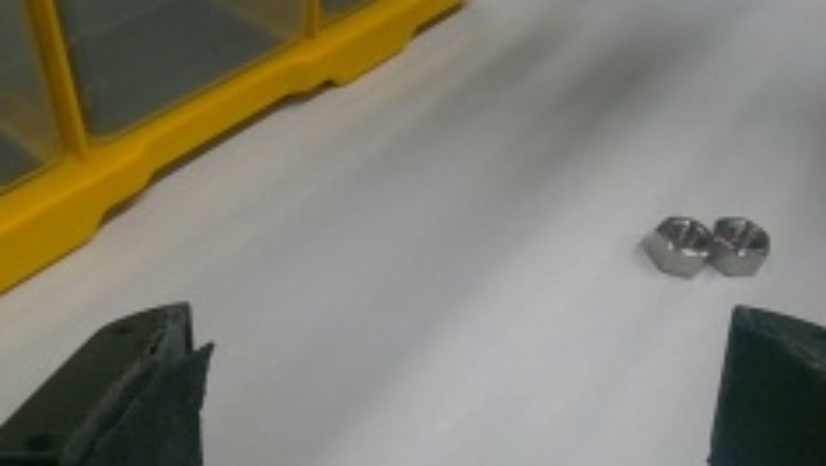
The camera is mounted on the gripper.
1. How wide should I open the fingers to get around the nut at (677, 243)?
Approximately 2.2 cm.
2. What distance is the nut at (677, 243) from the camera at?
Approximately 28.4 cm.
